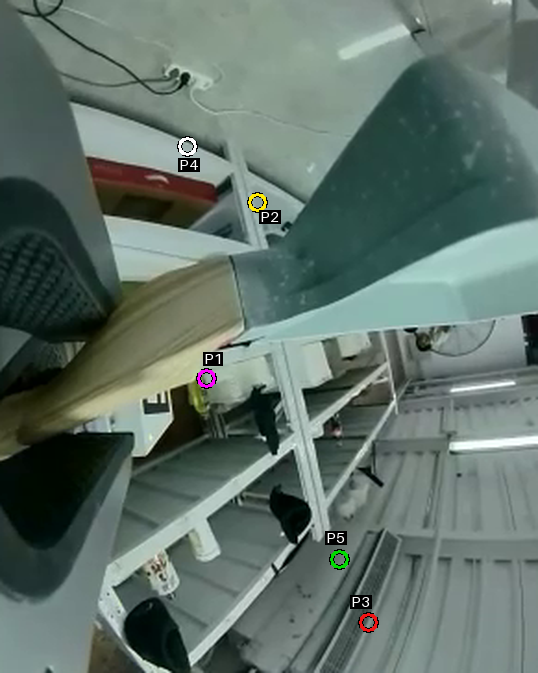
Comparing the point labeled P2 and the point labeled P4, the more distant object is the point labeled P2.
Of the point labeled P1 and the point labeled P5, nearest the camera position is the point labeled P1.
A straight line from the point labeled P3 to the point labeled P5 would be 52 cm long.
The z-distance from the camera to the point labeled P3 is 109 cm.
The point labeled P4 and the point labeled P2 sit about 52 cm from each other.
